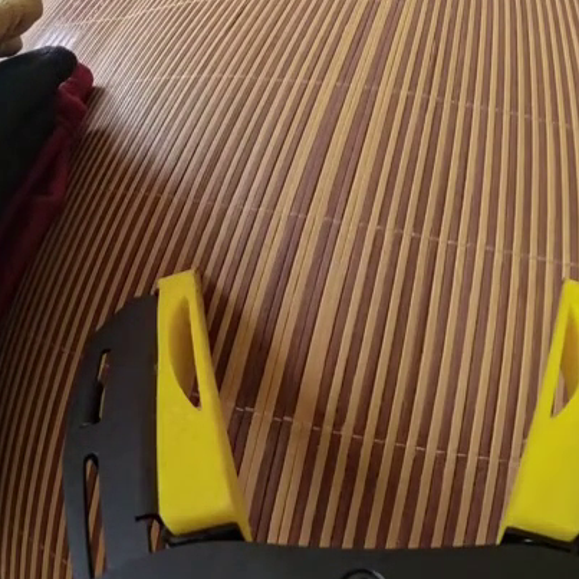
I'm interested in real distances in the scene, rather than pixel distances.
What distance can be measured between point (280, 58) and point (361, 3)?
0.075 m

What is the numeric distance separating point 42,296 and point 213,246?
10.2 centimetres

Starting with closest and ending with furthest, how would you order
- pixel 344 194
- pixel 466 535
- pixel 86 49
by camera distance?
pixel 466 535 < pixel 344 194 < pixel 86 49

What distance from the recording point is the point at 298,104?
0.206 meters

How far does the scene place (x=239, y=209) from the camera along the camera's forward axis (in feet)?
0.619

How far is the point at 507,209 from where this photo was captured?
16.4cm

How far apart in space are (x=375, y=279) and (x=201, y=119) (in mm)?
134

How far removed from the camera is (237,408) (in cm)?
15.7

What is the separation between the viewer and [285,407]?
0.503 ft

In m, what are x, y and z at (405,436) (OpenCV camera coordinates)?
(0.042, 0.055, 0.141)

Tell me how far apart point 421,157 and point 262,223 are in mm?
83

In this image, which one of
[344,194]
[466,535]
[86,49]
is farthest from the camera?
[86,49]

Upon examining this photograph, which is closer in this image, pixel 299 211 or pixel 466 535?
pixel 466 535

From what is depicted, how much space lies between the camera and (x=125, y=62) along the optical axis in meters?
0.253

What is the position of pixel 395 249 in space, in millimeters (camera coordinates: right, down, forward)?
(45, -17, 167)

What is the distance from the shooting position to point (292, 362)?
0.159m

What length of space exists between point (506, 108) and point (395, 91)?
6.1 centimetres

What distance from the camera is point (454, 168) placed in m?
0.176

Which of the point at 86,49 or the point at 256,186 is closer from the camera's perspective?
the point at 256,186

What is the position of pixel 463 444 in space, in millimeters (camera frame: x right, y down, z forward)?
(62, 59, 135)

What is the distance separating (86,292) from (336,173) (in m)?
0.135

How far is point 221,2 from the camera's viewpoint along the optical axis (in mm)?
256
